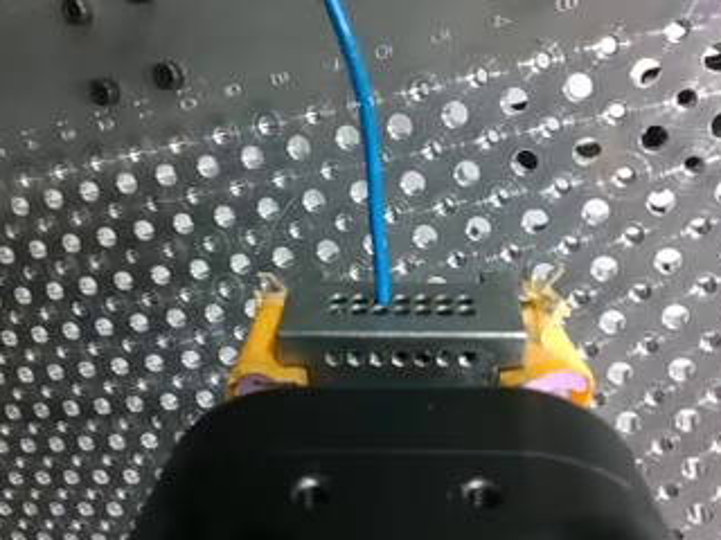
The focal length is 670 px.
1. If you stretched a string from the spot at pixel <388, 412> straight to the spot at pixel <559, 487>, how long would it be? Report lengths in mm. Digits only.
22
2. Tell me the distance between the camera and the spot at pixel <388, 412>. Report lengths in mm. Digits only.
83
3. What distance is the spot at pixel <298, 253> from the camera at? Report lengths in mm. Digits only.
270
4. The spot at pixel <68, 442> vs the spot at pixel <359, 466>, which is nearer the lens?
spot at pixel <359, 466>
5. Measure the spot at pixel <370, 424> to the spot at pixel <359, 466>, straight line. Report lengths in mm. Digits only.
7
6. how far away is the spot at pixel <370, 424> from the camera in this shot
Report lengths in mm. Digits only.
81
